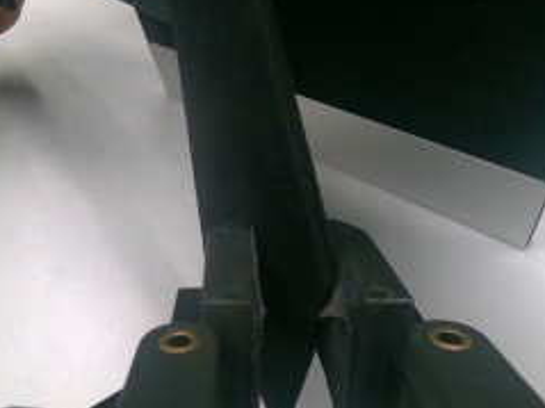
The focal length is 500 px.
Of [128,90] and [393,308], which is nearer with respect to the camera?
[393,308]

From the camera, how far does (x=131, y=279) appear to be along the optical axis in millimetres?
161

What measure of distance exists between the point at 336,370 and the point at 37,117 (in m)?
0.21

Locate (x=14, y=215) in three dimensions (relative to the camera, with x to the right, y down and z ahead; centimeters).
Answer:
(-10.2, 0.4, 18.9)

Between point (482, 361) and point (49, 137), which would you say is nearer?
point (482, 361)

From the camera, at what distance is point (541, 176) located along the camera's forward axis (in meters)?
0.13

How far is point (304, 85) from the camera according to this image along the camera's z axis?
0.528 ft

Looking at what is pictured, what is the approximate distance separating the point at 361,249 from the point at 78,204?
0.14 metres

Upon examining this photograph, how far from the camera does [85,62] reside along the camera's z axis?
25.4cm

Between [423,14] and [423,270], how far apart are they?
0.07 metres

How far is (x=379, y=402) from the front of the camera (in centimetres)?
7.5

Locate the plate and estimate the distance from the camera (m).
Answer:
(261, 158), 0.089 m

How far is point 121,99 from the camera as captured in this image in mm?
228

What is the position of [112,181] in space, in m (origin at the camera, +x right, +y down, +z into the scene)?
(-0.063, -0.009, 0.194)

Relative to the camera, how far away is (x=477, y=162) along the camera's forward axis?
13.8cm

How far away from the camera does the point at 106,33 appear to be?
0.27 metres

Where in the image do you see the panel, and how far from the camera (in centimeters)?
[443, 55], 12.2 centimeters

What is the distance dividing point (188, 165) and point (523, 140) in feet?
0.38

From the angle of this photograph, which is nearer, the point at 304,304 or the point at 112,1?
the point at 304,304
